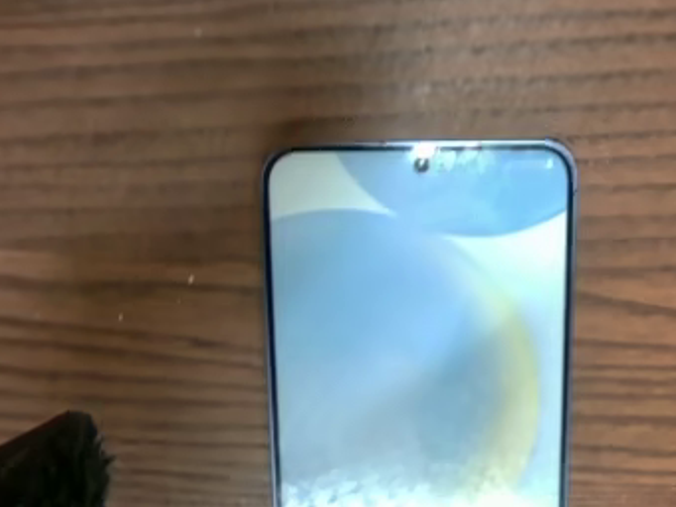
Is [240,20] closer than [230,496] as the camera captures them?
Yes

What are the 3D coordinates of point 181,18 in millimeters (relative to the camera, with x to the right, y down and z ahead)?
(-36, -54, 152)

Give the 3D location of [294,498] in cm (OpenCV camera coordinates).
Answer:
(-1.0, 6.0, 16.3)

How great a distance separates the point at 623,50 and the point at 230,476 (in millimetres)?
147

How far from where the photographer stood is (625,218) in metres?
0.159

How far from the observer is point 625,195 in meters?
0.158

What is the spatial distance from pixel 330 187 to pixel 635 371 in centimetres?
9.6

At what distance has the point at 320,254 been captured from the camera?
0.492 ft

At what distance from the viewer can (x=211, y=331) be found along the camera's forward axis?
6.48 inches

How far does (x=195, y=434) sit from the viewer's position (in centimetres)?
16.9

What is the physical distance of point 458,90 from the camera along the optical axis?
0.504 ft

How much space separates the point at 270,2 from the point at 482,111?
0.057m

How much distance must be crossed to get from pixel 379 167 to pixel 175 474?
94mm

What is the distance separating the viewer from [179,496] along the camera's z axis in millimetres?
172

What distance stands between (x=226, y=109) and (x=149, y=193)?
27mm

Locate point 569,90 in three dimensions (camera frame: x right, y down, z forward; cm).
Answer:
(5.8, -4.1, 15.3)

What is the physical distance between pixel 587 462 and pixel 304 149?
0.370ft

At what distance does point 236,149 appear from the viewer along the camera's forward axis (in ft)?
0.514

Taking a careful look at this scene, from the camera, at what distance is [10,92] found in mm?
155
